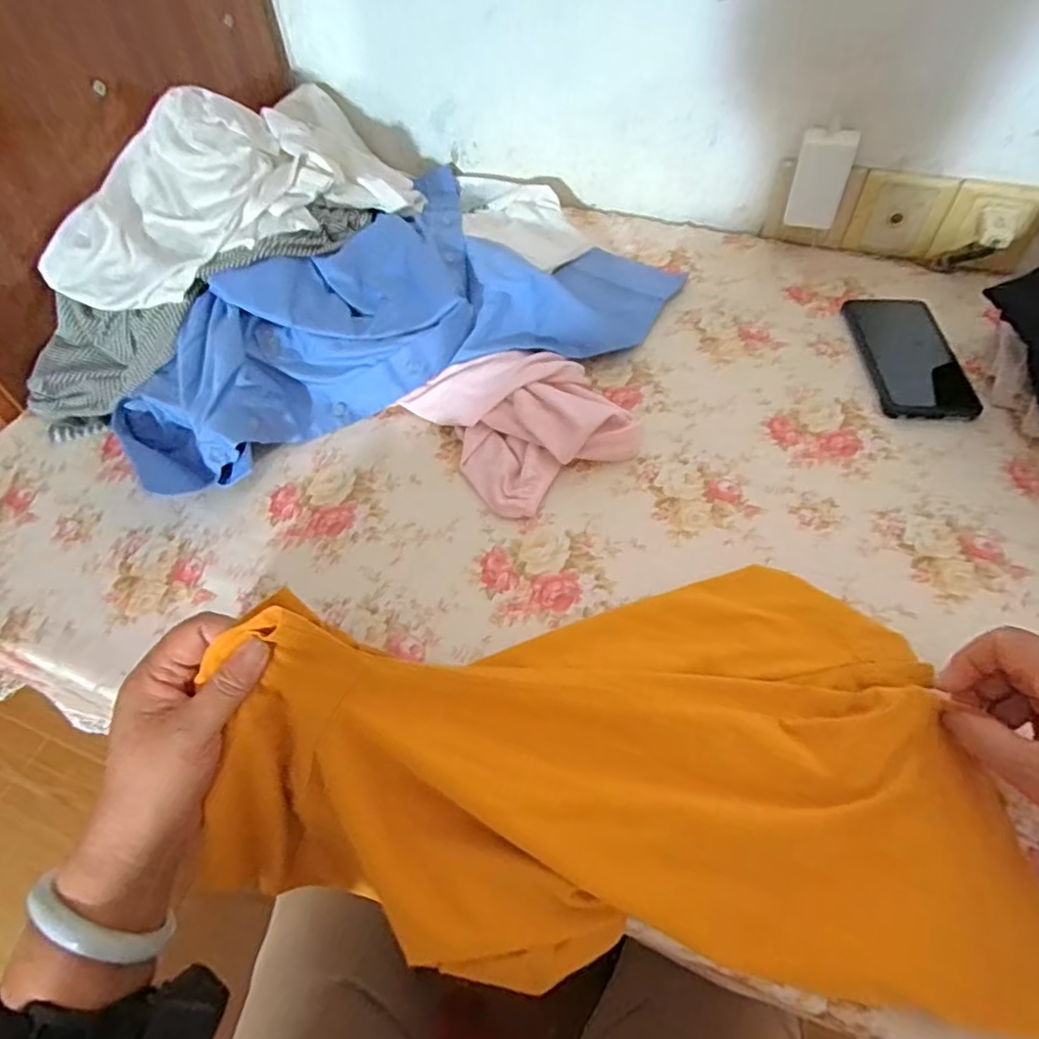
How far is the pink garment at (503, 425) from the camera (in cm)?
52.7
